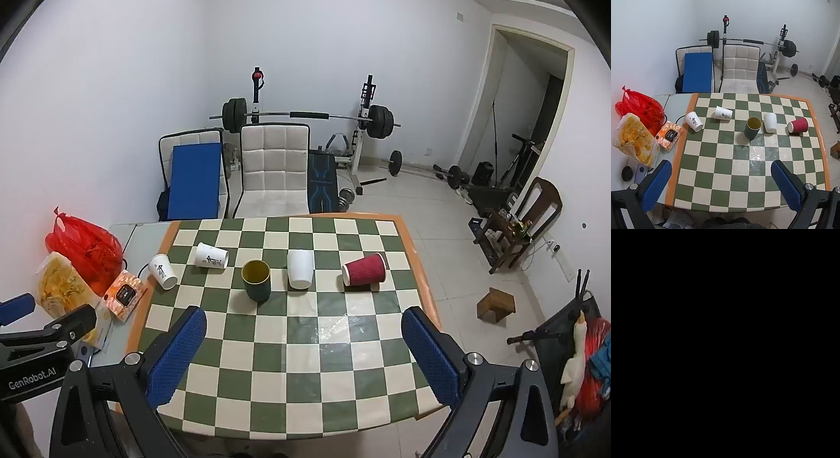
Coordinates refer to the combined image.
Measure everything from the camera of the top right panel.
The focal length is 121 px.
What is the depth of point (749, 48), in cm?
108.1
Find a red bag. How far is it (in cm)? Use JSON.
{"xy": [640, 108], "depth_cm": 51.0}
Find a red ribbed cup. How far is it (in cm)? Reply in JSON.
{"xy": [798, 125], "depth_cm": 58.1}
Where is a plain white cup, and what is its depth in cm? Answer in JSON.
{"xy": [770, 122], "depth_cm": 59.9}
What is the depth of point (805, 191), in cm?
6.1
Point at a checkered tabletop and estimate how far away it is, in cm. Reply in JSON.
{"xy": [739, 175], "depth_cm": 52.1}
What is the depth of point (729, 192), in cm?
47.7
